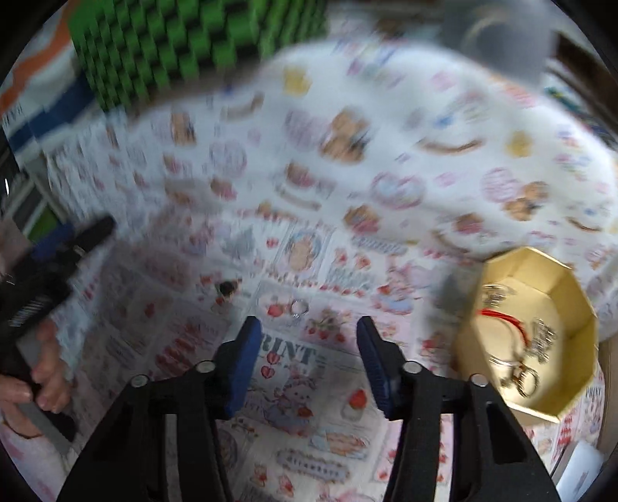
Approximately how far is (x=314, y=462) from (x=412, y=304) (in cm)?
12.4

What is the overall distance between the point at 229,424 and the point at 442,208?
20.2cm

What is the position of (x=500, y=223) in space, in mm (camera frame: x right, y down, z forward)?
(139, -27, 129)

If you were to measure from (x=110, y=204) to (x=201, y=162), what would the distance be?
272 mm

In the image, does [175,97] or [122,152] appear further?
[122,152]

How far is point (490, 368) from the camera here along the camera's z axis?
88mm

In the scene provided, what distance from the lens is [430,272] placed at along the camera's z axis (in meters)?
0.17

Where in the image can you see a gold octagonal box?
(541, 402)

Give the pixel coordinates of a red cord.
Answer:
(502, 315)

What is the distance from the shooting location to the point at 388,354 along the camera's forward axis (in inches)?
3.28

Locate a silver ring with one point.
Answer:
(299, 308)

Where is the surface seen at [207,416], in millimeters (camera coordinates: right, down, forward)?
(-30, 46, 54)

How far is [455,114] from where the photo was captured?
3.52 inches

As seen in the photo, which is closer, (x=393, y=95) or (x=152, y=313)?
(x=393, y=95)

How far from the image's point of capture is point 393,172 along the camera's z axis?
0.14 metres

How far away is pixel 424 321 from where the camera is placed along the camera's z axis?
0.480ft

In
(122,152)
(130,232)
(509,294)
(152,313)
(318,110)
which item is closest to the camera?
(318,110)

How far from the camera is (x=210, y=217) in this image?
0.22 metres

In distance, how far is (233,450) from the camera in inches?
4.22

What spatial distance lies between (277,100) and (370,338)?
0.14m

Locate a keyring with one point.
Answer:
(522, 377)
